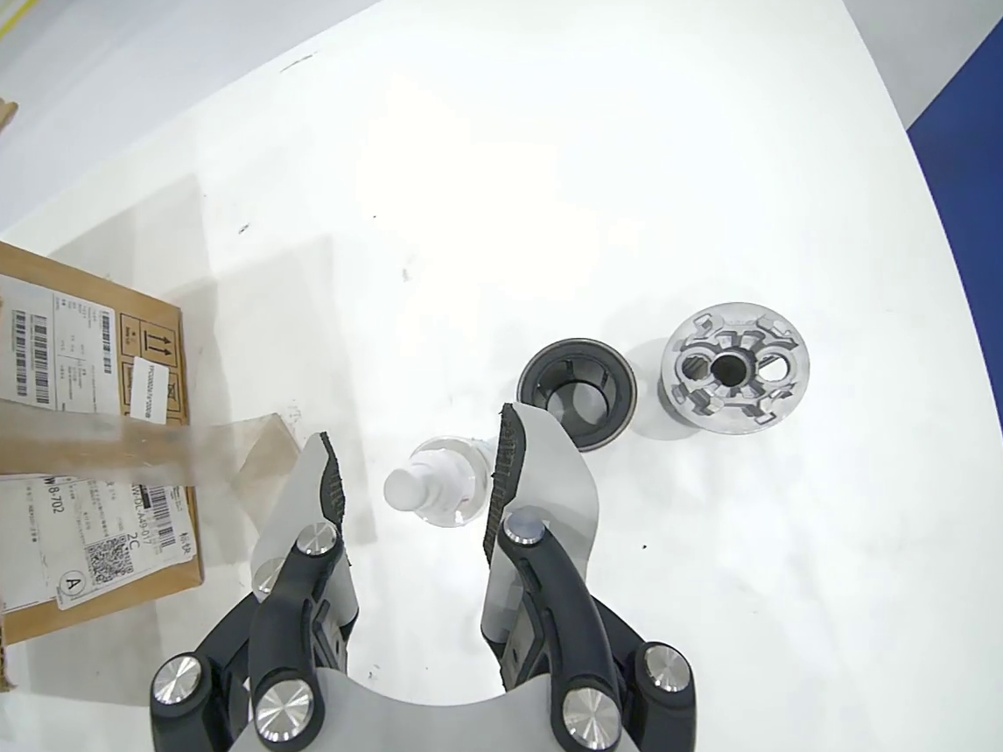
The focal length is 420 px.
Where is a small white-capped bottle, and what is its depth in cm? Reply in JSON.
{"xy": [438, 489], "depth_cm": 15.2}
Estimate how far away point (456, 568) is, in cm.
26.8
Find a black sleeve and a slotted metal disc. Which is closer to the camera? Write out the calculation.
Black sleeve: at (577, 391), depth ≈ 24.4 cm
Slotted metal disc: at (737, 369), depth ≈ 18.2 cm
Compare the depths: 18.2 < 24.4
Closer to the camera: slotted metal disc
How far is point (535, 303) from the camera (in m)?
0.262
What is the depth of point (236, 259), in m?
0.339
